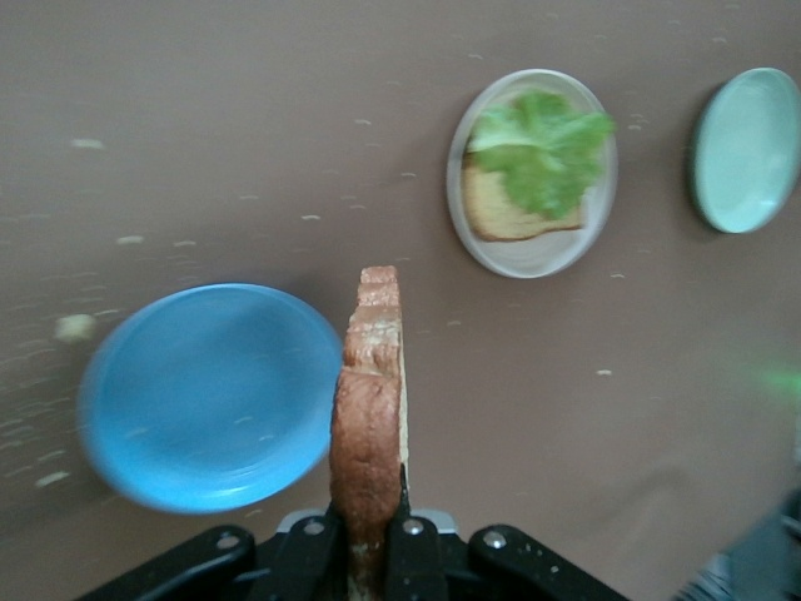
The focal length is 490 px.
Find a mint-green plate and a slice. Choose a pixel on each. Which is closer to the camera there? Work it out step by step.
Mint-green plate: pixel (746, 152), depth ~ 61.8 cm
Slice: pixel (369, 413), depth ~ 11.6 cm
Comparison: 11.6 < 61.8
Answer: slice
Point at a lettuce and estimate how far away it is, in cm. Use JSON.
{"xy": [541, 152], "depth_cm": 44.9}
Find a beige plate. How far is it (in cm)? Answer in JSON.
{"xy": [533, 257], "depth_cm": 51.1}
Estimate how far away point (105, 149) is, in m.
0.34
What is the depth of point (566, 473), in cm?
62.6
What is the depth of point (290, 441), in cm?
44.6
